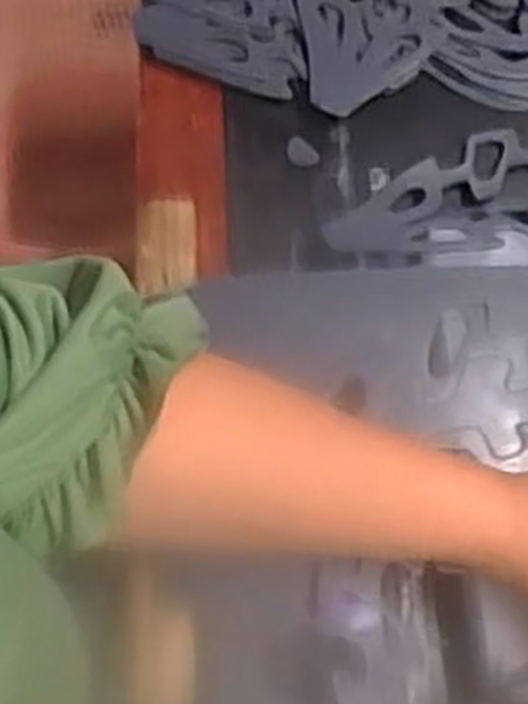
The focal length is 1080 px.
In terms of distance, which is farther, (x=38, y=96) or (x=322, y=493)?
(x=38, y=96)

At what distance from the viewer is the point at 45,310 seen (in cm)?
37.6

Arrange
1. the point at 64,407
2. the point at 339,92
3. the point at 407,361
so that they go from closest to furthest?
the point at 64,407 < the point at 407,361 < the point at 339,92

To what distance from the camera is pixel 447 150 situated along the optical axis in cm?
61.4

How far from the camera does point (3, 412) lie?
1.149 ft

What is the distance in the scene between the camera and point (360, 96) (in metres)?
0.62

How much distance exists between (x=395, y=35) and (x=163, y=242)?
7.41 inches

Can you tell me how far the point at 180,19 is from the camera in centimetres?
63.4

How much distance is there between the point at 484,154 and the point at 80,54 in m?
0.47

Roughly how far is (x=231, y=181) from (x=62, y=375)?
11.74 inches

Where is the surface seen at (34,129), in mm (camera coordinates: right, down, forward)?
(-202, -196, 939)

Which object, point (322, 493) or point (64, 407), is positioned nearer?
point (64, 407)

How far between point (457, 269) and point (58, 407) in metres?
0.26

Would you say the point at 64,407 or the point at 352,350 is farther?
the point at 352,350

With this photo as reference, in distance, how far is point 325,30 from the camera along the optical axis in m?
0.63

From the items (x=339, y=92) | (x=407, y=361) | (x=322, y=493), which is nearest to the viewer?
(x=322, y=493)

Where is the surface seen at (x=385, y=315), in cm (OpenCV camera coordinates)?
(5.9, -1.8, 53.8)

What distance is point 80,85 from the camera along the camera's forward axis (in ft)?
3.11

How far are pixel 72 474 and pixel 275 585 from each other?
0.14 meters

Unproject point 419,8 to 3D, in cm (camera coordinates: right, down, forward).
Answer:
(9.0, -20.0, 63.7)

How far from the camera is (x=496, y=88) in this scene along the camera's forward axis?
24.86 inches

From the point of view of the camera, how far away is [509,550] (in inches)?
17.14

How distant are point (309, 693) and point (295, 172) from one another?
0.30 meters
